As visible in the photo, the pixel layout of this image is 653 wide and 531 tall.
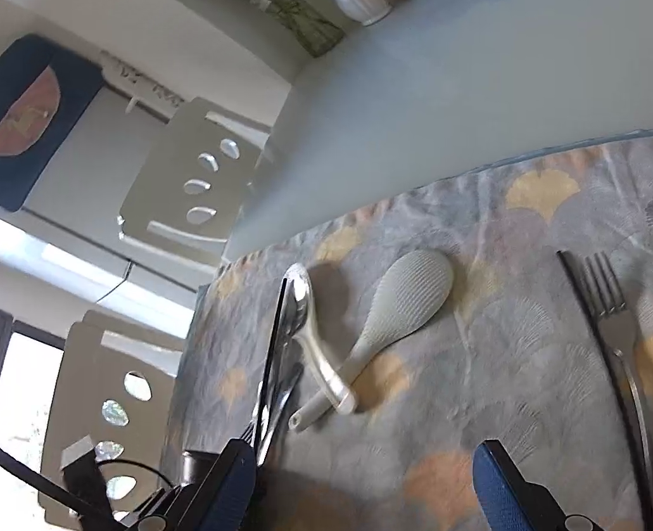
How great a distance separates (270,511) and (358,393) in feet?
0.43

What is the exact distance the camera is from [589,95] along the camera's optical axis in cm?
25.8

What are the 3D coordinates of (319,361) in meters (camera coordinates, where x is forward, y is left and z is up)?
(0.306, 0.006, -0.077)

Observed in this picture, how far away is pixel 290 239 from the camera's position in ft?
1.46

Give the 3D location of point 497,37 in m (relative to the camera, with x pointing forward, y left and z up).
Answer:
(0.392, -0.196, 0.295)

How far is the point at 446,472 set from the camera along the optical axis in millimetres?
199

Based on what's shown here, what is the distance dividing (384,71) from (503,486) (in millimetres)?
571

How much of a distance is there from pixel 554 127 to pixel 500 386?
21.7cm

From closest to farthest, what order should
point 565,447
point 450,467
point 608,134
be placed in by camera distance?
1. point 565,447
2. point 450,467
3. point 608,134

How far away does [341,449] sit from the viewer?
26.0cm

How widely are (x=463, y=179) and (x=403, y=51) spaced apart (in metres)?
0.34

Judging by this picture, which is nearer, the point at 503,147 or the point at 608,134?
the point at 608,134

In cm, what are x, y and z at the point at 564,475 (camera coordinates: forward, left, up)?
(15.2, -12.3, -10.3)

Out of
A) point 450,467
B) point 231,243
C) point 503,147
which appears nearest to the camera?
point 450,467

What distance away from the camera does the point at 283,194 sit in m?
0.54

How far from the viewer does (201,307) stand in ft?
1.76

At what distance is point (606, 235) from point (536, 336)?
0.265 ft

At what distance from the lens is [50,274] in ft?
3.79

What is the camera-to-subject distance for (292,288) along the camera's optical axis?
38.4 cm

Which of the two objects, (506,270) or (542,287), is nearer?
(542,287)

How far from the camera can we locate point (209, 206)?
721 mm

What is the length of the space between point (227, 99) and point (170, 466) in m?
0.80

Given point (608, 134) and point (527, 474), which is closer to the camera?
point (527, 474)
